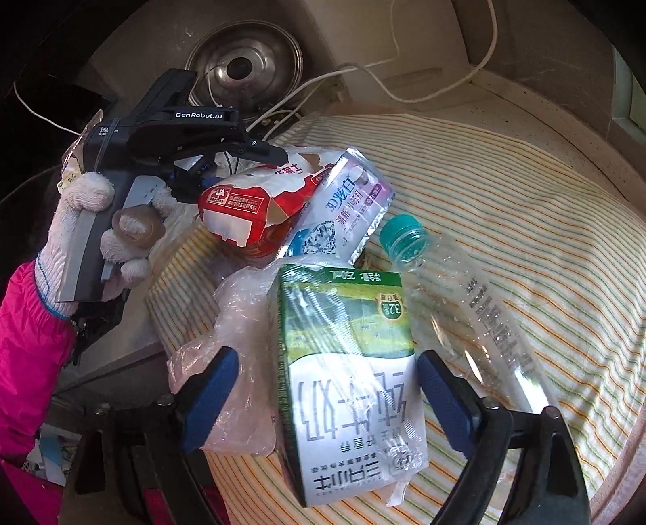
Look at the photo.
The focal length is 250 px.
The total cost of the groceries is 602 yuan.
### Which sits closer to the camera, the point at (432, 418) or the green milk carton at pixel (347, 379), in this frame?
green milk carton at pixel (347, 379)

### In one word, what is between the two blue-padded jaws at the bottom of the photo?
Box

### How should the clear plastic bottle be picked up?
Grip it gently to avoid crushing it.

### Pick the farther one: the point at (168, 416) or the striped cloth at pixel (505, 194).
striped cloth at pixel (505, 194)

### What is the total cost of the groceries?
The groceries cost 602 yuan in total.

### How far away does the spot at pixel (343, 214) sit from the point where this was shot? Use mm.
172

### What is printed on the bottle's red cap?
The bottle's cap is teal green, not red, and no print can be made out on it.

